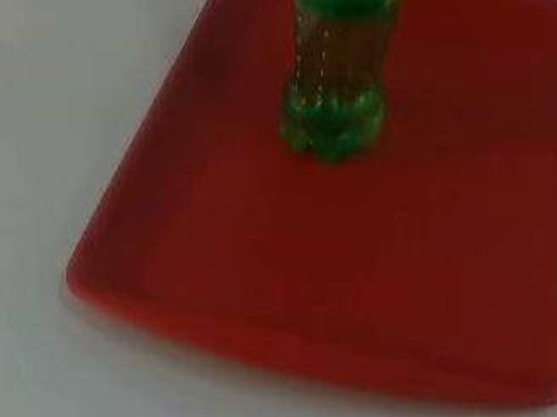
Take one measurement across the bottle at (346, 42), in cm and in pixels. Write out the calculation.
Real size ≈ 4.8 cm
Edge pixels: (296, 36), (385, 47)
Size in the image = √((385 − 296)² + (47 − 36)²) = 90 px
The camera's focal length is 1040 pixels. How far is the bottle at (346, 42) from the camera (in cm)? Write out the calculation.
Distance from the camera = focal length × real size / size in the image = 1040 × 4.8 / 90 = 55.5 cm
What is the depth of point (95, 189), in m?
0.597
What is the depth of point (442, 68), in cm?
66.6
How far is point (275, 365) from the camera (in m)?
0.487
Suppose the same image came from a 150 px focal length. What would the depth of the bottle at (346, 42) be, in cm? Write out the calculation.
Distance from the camera = focal length × real size / size in the image = 150 × 4.8 / 90 = 8.0 cm
